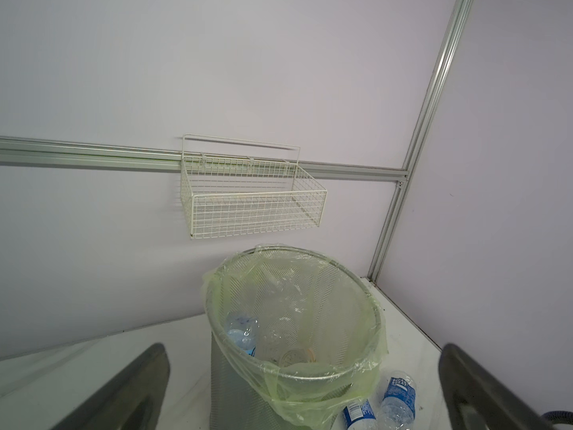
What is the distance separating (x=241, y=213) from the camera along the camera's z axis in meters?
0.68

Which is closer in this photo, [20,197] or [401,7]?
[20,197]

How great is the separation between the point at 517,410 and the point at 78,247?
0.68 meters

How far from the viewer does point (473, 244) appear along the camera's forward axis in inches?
28.05

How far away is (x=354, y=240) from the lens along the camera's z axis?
36.18 inches

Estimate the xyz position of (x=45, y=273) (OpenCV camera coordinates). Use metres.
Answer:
(-0.459, 0.104, 0.552)

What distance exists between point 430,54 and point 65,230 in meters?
0.97

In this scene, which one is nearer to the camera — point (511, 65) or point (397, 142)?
point (511, 65)

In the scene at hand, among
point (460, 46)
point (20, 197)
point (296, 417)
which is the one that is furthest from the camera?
point (460, 46)

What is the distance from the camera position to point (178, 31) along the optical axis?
1.554 feet

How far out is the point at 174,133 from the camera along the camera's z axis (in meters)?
0.54

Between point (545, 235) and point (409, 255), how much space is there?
0.38 meters

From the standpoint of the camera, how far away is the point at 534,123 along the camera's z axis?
22.88 inches

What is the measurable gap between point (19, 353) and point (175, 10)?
0.69 meters

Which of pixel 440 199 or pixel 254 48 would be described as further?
pixel 440 199

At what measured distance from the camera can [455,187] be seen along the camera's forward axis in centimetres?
74.9

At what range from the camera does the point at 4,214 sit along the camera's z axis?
1.598 ft

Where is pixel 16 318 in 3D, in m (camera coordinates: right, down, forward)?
(-0.518, 0.186, 0.563)

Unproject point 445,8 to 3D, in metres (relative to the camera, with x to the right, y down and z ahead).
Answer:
(0.440, -0.530, 0.690)

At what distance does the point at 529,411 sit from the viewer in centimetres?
6.2

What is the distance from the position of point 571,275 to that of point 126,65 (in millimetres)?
960

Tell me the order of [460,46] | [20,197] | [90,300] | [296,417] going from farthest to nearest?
[460,46]
[90,300]
[20,197]
[296,417]

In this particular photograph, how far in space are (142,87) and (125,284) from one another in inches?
15.63
